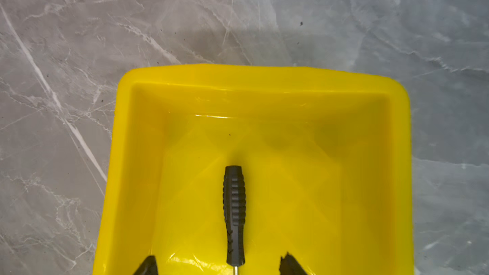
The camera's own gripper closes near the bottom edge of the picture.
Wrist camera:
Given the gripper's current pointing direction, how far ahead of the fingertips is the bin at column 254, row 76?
0.085 m
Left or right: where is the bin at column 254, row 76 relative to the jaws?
Right
